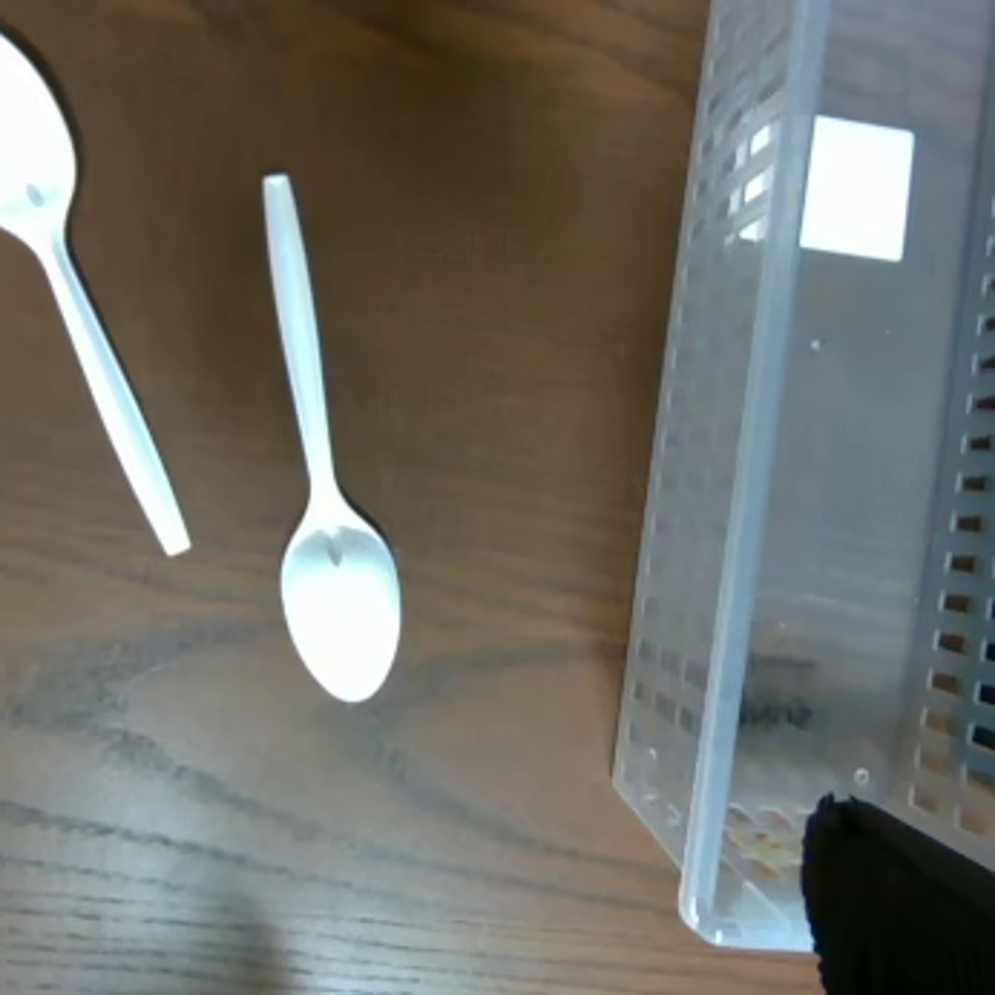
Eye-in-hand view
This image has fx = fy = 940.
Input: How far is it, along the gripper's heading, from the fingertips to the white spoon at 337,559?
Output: 0.194 m.
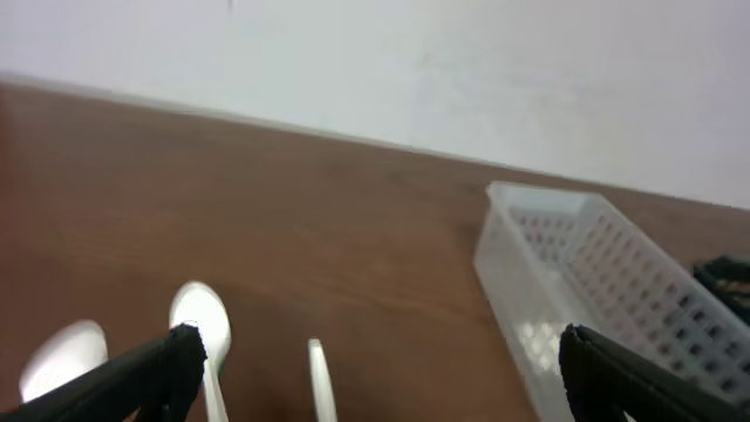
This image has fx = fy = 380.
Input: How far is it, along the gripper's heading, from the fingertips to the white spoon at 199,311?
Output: 0.150 m.
